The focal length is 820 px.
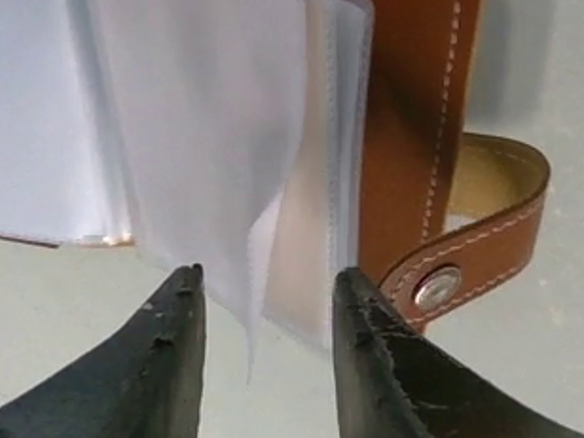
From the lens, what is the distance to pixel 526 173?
160mm

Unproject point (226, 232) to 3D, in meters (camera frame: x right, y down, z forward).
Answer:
(-0.015, 0.003, 0.184)

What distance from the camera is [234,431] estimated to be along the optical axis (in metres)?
0.279

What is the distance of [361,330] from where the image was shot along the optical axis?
0.112 m

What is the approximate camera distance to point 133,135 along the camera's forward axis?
0.583 ft

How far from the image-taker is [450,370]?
0.097 metres

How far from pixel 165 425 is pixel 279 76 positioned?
0.072 metres

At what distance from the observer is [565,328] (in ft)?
0.660

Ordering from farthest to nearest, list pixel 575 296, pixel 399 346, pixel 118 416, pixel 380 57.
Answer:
pixel 575 296
pixel 380 57
pixel 399 346
pixel 118 416

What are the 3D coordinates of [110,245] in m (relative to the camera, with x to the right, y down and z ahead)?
(-0.046, 0.007, 0.208)

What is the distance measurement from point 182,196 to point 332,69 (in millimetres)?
57

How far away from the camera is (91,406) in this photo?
0.279 feet

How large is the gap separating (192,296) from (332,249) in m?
0.047

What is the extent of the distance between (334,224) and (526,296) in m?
0.060

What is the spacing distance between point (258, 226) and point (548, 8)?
0.073 meters

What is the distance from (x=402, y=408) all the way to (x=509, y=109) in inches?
3.68

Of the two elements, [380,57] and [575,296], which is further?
[575,296]

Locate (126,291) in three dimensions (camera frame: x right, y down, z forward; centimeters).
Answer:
(-4.9, 2.1, 24.0)

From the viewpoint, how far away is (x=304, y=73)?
144 mm

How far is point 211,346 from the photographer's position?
246 millimetres

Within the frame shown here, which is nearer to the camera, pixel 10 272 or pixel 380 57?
pixel 380 57

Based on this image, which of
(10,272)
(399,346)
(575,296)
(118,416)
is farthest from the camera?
(10,272)
